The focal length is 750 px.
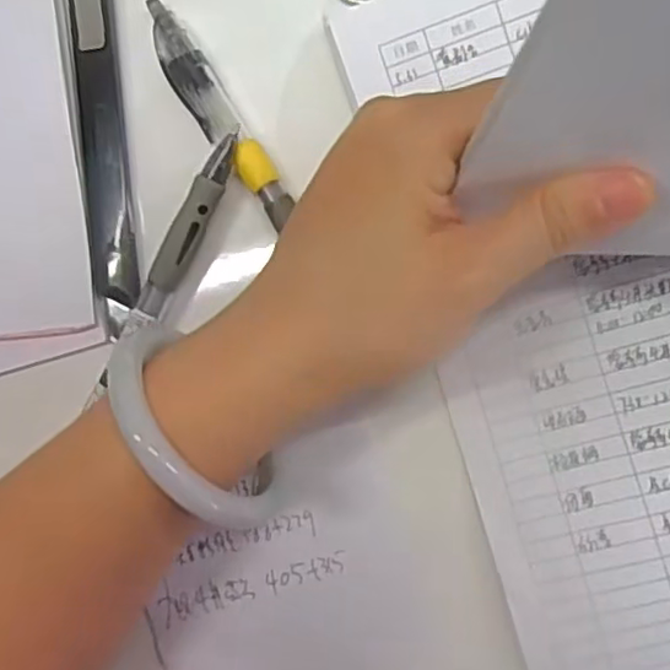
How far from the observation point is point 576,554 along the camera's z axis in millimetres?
242

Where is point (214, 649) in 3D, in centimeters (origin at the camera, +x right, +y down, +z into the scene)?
(-4.3, 11.0, 26.5)

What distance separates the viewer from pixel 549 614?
244 mm

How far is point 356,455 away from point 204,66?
143 millimetres

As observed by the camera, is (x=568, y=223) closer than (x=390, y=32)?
Yes

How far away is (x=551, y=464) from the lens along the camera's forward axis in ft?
0.803

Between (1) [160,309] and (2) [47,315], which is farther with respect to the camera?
(2) [47,315]

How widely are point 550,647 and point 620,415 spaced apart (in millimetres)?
77

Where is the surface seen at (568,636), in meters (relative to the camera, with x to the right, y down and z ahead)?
(0.074, 0.095, 0.243)

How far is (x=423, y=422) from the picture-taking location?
9.90 inches

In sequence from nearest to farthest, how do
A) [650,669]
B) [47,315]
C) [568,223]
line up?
[568,223] → [650,669] → [47,315]

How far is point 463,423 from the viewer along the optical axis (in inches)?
9.83

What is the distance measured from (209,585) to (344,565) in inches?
1.90

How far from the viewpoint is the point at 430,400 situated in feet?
0.821

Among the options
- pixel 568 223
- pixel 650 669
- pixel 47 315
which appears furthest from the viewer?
pixel 47 315

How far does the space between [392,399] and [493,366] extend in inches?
1.38

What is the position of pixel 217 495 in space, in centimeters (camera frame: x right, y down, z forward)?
(-3.2, 4.3, 20.3)

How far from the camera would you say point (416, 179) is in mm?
176

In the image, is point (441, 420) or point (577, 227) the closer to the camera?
point (577, 227)

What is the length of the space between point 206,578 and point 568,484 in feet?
0.417

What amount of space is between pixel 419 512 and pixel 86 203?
6.22 inches

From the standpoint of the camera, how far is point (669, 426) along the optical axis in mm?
239

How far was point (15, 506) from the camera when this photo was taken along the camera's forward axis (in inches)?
7.96
